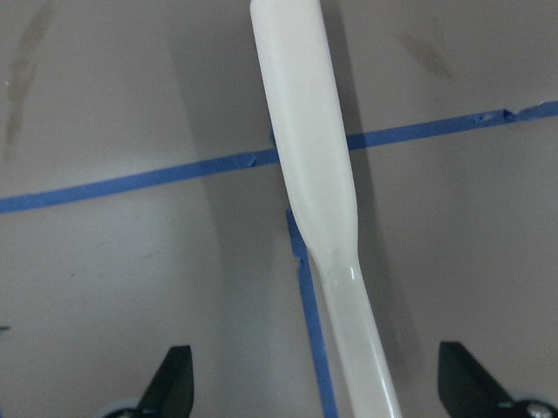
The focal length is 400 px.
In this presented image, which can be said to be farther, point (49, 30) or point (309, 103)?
point (49, 30)

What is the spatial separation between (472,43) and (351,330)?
20.6 centimetres

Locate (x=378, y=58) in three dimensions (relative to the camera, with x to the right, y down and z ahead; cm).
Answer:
(6.6, -10.2, 27.2)

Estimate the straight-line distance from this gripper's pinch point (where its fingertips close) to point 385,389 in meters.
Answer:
0.11

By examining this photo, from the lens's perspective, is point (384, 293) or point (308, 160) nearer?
point (308, 160)

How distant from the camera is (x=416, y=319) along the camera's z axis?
0.28m

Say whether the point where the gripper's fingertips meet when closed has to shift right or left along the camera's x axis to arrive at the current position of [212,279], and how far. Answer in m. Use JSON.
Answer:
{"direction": "left", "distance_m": 0.061}

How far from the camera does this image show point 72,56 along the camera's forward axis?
0.27 m

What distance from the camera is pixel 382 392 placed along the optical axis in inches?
9.45

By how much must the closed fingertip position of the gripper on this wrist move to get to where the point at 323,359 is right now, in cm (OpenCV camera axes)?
(1.8, 4.8, 12.6)

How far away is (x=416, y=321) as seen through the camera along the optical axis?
285mm

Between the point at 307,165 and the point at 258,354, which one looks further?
the point at 258,354

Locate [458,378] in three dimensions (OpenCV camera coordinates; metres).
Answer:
(0.057, 0.054, 0.130)

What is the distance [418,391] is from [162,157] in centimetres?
24.4

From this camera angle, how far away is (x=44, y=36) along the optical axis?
0.889 ft

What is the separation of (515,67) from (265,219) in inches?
7.82

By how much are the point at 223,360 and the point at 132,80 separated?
0.671ft

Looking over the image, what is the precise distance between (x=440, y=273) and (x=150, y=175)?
8.36 inches

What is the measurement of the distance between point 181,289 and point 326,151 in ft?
0.47

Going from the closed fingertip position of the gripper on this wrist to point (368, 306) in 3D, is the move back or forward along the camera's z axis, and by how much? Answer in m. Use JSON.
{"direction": "forward", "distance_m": 0.085}

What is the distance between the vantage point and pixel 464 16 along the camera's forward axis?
0.27m

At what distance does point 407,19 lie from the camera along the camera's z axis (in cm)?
27.0

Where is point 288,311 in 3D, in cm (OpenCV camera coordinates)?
(0.5, 7.1, 28.4)

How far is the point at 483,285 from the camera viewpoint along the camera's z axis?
283mm

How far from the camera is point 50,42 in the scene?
0.890 ft
